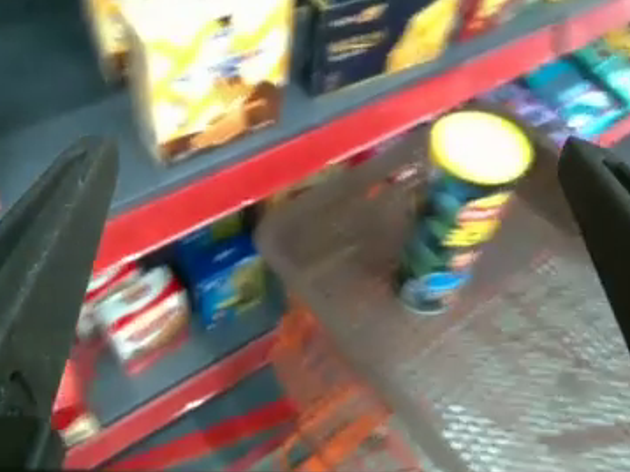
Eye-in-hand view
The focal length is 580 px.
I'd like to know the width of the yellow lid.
Around 0.075 metres
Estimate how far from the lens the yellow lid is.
Around 0.439 metres
